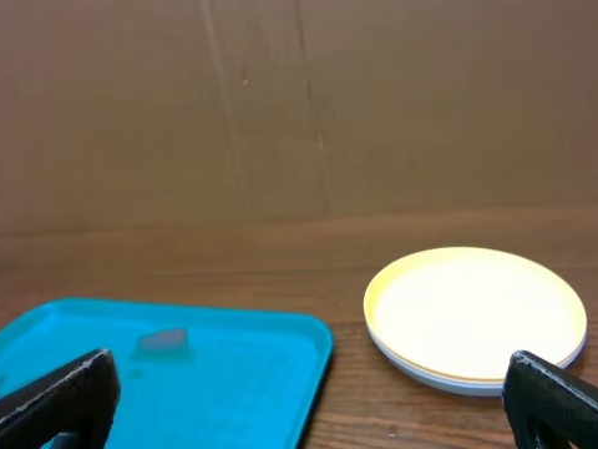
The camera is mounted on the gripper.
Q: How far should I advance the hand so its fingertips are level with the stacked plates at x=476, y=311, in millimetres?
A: ~242 millimetres
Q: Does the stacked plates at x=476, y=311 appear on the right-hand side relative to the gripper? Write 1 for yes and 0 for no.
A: 1
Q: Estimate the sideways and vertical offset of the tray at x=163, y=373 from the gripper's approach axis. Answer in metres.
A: Left 0.141 metres, down 0.222 metres
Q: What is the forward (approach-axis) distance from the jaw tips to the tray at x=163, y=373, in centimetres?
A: ~22.0 centimetres
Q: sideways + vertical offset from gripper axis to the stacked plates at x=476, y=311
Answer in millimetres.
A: Right 157 millimetres, down 163 millimetres
